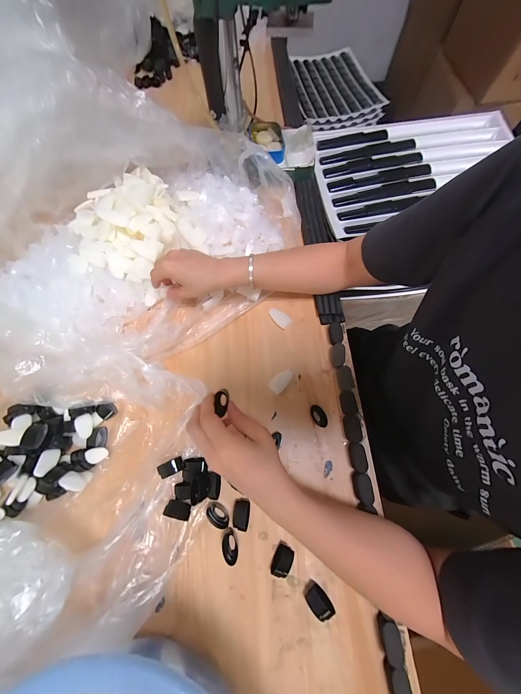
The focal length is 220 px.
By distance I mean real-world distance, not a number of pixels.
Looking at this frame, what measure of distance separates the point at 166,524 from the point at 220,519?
2.80 inches

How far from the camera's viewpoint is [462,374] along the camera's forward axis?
0.224m

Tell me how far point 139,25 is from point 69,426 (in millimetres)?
1039

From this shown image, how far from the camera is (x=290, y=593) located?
0.280 meters

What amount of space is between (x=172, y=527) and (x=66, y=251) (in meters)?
0.473

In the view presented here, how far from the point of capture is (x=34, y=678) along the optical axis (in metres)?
0.192

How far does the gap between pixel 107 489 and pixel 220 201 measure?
1.728 feet

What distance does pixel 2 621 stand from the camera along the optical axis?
0.232 meters

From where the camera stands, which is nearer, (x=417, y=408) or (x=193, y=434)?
(x=193, y=434)

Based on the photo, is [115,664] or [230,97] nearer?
[115,664]

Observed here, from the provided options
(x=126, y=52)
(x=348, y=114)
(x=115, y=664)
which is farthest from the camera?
(x=348, y=114)

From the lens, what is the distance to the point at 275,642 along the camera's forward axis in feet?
0.878

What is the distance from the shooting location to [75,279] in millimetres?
377

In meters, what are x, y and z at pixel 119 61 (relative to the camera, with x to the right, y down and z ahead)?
(-0.374, -0.760, 0.593)

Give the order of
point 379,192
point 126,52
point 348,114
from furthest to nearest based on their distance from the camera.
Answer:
point 348,114, point 126,52, point 379,192

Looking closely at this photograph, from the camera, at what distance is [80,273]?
38.0 cm

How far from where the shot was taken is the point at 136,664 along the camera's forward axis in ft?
0.610

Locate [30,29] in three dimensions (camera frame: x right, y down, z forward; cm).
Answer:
(-43.1, -59.7, 41.8)

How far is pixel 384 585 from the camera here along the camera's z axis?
0.728 feet

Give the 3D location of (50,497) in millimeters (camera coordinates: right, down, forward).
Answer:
(-286, 205, 303)

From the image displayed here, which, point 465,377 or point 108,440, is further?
point 108,440

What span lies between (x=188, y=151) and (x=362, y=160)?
41.5cm

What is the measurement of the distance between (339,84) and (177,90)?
29.81 inches
